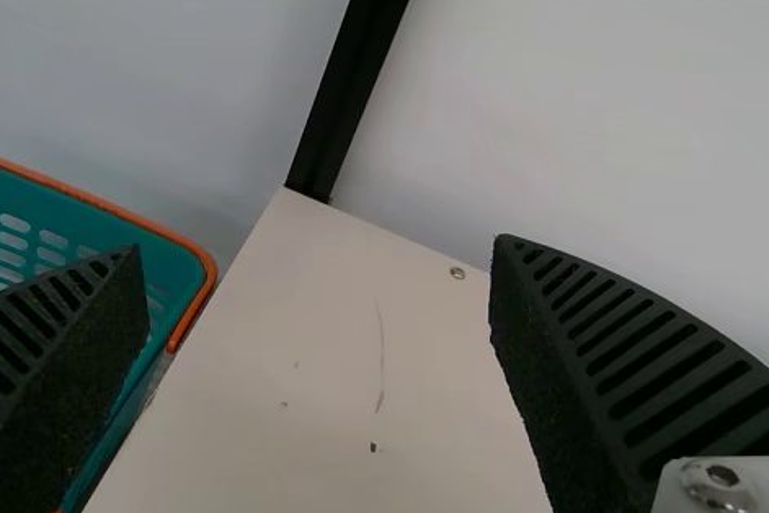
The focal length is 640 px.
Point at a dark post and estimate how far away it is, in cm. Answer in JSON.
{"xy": [376, 28], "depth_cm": 46.7}
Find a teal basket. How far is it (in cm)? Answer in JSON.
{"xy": [38, 183], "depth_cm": 49.0}
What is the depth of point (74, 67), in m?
0.571
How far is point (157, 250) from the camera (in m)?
0.514
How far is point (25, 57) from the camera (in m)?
0.575
